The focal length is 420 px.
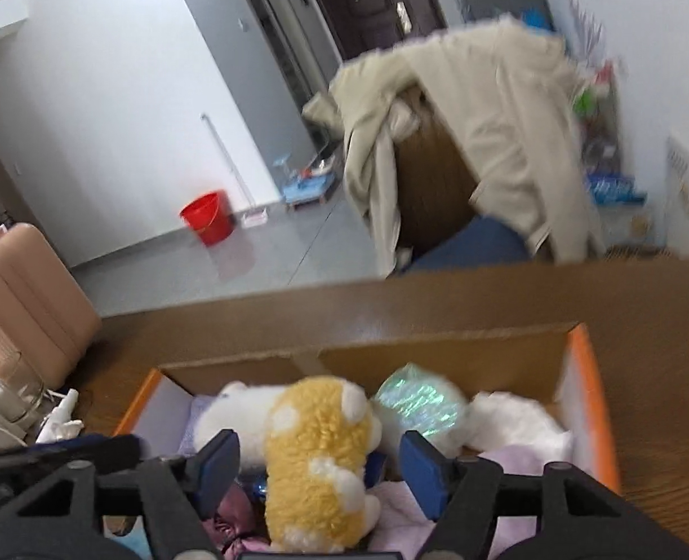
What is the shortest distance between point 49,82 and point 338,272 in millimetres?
2842

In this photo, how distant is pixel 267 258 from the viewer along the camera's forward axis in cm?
237.1

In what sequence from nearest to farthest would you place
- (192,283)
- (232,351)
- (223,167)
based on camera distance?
(232,351), (192,283), (223,167)

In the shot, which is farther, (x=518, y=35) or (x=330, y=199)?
(x=330, y=199)

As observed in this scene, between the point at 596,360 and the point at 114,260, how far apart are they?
405.1 cm

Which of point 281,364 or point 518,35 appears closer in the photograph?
point 281,364

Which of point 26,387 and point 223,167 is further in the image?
point 223,167

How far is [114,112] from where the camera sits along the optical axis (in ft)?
8.504

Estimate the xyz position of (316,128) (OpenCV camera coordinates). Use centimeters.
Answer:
(-23.0, -135.8, 357.1)

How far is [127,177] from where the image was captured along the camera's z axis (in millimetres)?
2947

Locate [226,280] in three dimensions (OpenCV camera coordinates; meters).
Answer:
(-0.670, -0.005, 2.339)

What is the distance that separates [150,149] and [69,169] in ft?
3.305

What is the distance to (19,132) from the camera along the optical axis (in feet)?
9.282

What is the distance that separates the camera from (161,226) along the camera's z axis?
319.4 centimetres

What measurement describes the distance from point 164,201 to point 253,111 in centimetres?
102.3

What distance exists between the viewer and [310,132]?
3394mm

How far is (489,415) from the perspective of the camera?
23.3cm

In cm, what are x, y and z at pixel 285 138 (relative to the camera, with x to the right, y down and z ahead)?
(-41.9, -106.0, 298.2)

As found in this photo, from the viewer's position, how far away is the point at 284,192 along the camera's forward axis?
2805 millimetres

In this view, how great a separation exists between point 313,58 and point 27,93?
8.530 feet

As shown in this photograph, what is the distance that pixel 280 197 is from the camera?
280.7 centimetres

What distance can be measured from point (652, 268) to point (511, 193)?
0.487 metres

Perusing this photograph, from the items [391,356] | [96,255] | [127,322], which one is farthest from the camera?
[96,255]
